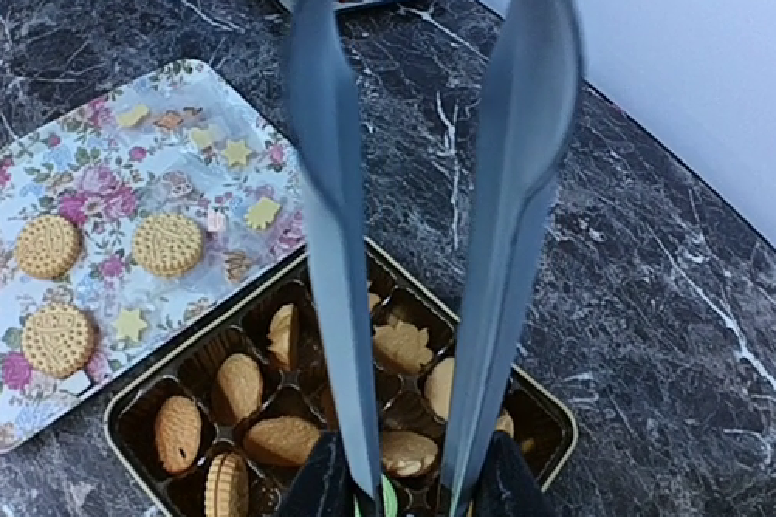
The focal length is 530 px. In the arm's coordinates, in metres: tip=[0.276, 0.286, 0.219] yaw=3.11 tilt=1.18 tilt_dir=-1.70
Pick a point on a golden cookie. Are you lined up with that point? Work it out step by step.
Golden cookie: pixel (48, 242)
Going straight down, the gripper lands at: (413, 454)
Offset right in the image ≈ -0.203 m
Offset up in the image ≈ 0.142 m
Image right, in the arm's axes = (cos(yaw), sin(yaw)) = (cos(3.11), sin(3.11)) = (-1.000, 0.032)
Image up, in the arm's axes = (-sin(yaw), cos(yaw)) = (-0.032, -1.000)
Move = offset right × image right + offset up × image up = -0.203 × (-1.000, 0.032) + 0.142 × (-0.032, -1.000) = (0.198, -0.148) m
New position = tip + move = (0.276, 0.286) + (0.198, -0.148) = (0.474, 0.138) m
Distance to move = √(0.198² + (-0.148)²) = 0.247 m
Lined up (within 0.02 m)? 0.247 ≥ 0.02, so no
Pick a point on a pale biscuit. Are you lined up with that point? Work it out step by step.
Pale biscuit: pixel (169, 237)
Going straight down, the gripper lands at: (413, 454)
Offset right in the image ≈ -0.117 m
Offset up in the image ≈ 0.161 m
Image right, in the arm's axes = (cos(yaw), sin(yaw)) = (cos(3.11), sin(3.11)) = (-1.000, 0.032)
Image up, in the arm's axes = (-sin(yaw), cos(yaw)) = (-0.032, -1.000)
Move = offset right × image right + offset up × image up = -0.117 × (-1.000, 0.032) + 0.161 × (-0.032, -1.000) = (0.112, -0.165) m
New position = tip + move = (0.276, 0.286) + (0.112, -0.165) = (0.388, 0.121) m
Distance to move = √(0.112² + (-0.165)²) = 0.199 m
Lined up (within 0.02 m)? 0.199 ≥ 0.02, so no
